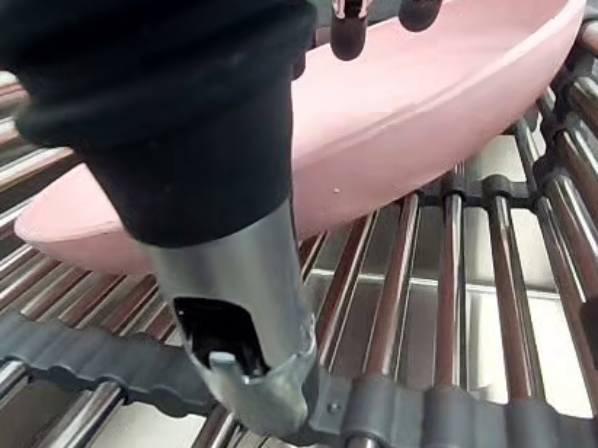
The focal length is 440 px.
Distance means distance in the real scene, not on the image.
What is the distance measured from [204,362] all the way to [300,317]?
18 mm

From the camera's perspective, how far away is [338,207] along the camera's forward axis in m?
0.094

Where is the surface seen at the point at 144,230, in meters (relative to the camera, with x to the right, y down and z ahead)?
(-0.021, 0.001, 0.059)

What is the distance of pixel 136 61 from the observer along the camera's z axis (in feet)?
0.150

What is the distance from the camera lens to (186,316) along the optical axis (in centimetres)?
6.9

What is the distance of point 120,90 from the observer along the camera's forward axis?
46 mm

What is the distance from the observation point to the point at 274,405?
8.2cm

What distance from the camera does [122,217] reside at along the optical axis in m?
0.060

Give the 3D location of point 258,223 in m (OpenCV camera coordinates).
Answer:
(-0.006, 0.000, 0.061)

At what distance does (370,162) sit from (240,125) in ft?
0.130

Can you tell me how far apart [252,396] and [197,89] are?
5.5 centimetres

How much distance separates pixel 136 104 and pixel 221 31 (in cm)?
1.2

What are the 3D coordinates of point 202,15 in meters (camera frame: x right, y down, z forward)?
(-0.010, -0.022, 0.045)

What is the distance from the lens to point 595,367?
0.101 meters

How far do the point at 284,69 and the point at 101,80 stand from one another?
0.021 metres

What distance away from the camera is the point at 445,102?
83 mm

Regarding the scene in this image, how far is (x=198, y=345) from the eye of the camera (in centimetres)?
7.2
